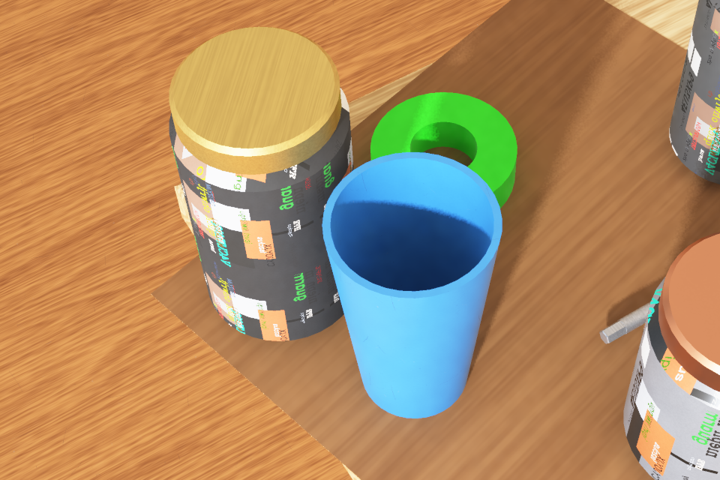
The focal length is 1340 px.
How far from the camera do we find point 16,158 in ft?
5.729

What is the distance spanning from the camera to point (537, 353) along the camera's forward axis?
0.590 m

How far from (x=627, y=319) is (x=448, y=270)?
8.7 cm

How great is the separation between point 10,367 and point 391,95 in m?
1.006

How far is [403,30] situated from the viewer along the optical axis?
6.066ft

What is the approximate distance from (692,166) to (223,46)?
0.244 metres

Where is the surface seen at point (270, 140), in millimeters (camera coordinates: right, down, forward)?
(-33, -37, 491)

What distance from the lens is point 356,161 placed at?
657mm

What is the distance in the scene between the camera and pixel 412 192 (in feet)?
1.734

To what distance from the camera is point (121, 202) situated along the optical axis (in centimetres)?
169.7

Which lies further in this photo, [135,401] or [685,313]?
[135,401]

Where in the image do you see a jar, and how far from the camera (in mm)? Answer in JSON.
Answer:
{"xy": [262, 175], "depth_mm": 502}

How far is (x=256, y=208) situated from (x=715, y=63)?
214mm

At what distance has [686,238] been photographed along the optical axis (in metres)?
0.622

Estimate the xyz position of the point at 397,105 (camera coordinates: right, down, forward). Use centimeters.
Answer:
(1.8, -6.6, 65.1)

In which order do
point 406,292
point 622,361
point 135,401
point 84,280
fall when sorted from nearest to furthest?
point 406,292, point 622,361, point 135,401, point 84,280

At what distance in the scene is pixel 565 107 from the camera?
2.201 feet

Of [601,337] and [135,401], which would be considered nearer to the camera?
[601,337]
